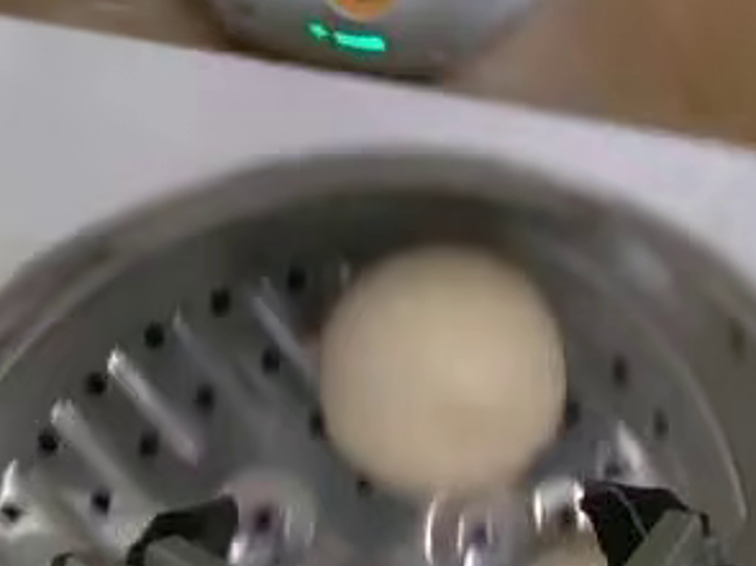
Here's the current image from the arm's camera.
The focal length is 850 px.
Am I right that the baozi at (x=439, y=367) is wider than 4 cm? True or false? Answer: True
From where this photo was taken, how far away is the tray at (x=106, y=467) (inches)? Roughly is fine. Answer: Roughly 10 in.
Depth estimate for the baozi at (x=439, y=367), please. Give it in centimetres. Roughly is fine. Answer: It's roughly 23 cm from the lens.
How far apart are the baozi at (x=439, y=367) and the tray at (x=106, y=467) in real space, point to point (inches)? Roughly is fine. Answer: I'd say 4 in.
